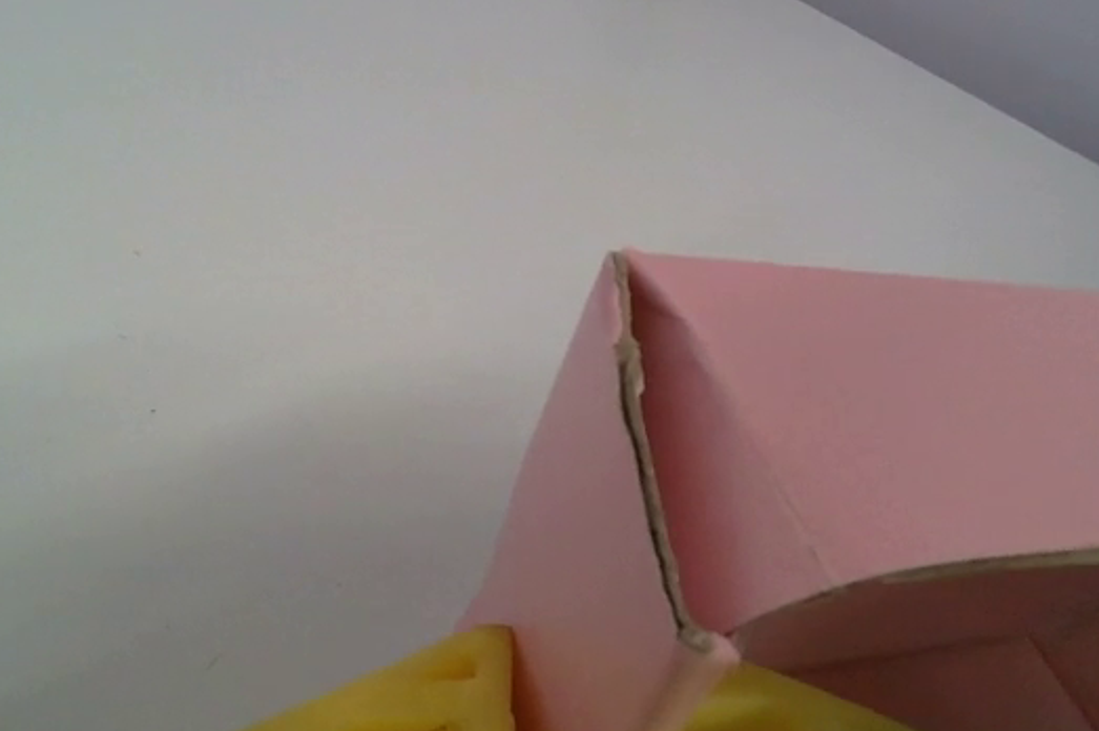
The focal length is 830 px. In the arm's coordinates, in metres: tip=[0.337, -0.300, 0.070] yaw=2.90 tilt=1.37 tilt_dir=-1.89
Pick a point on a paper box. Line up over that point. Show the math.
Paper box: pixel (913, 494)
Spot straight below the gripper: (549, 668)
Error right in the image ≈ 0.016 m
Error up in the image ≈ -0.004 m
Image right, in the arm's axes = (cos(yaw), sin(yaw)) = (cos(2.90), sin(2.90)) = (-0.971, 0.239)
Image up, in the arm's axes = (-sin(yaw), cos(yaw)) = (-0.239, -0.971)
Move = error right * image right + error up * image up = 0.016 * (-0.971, 0.239) + (-0.004) * (-0.239, -0.971) = (-0.015, 0.008) m
New position = tip + move = (0.337, -0.300) + (-0.015, 0.008) = (0.322, -0.292) m
Length of the move = sqrt((-0.015)^2 + 0.008^2) = 0.017 m
Lined up already (within 0.02 m)? 0.017 < 0.02, so yes
